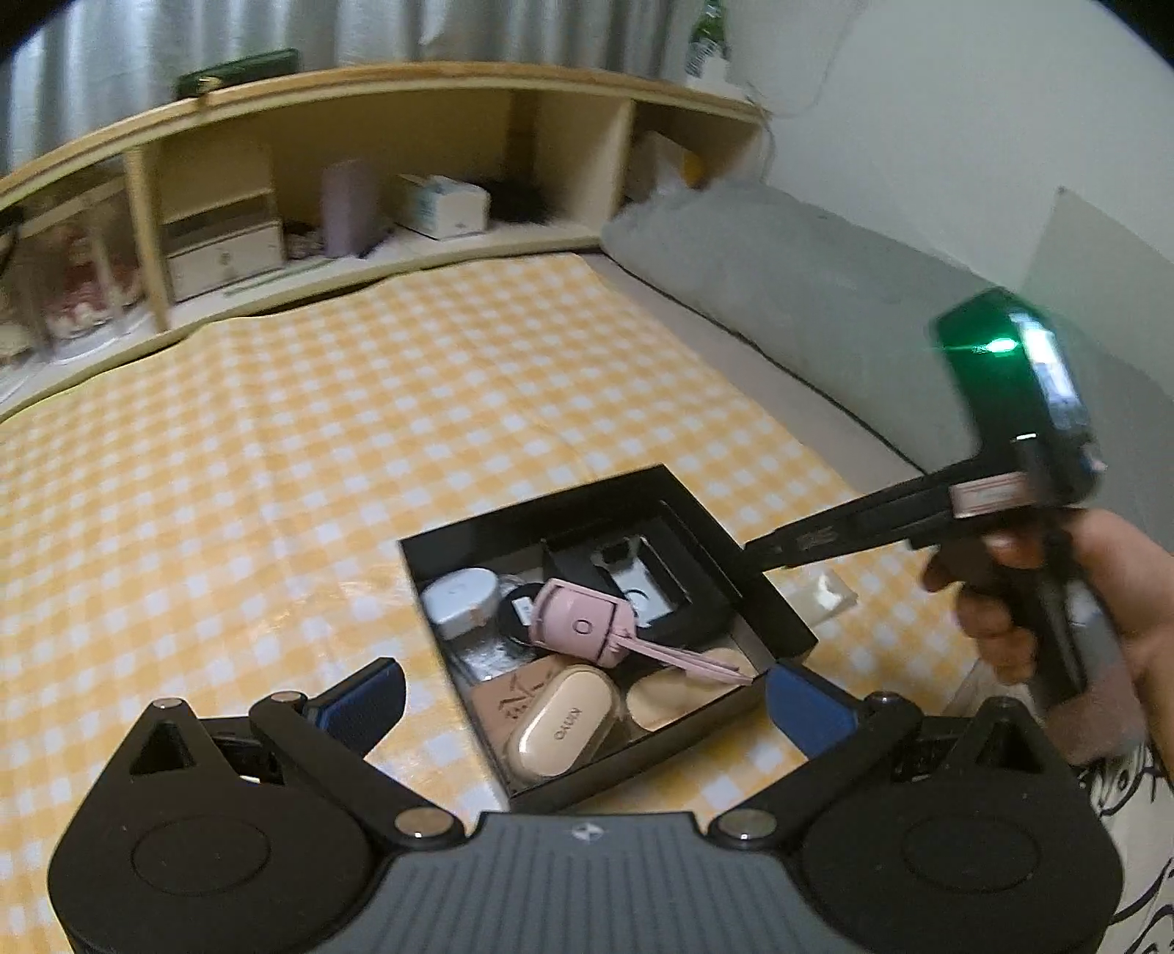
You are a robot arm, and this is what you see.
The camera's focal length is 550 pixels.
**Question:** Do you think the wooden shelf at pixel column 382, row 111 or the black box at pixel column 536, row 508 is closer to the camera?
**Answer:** The nearer one is the black box.

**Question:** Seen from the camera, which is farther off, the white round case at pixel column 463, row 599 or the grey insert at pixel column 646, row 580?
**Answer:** I think the grey insert.

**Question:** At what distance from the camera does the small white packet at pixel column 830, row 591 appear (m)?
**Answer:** It's about 0.395 m away.

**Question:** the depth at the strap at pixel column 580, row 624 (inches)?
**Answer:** Close to 11.8 in.

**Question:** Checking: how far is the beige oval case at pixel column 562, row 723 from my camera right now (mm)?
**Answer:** Around 260 mm.

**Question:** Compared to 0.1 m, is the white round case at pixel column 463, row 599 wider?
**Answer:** no

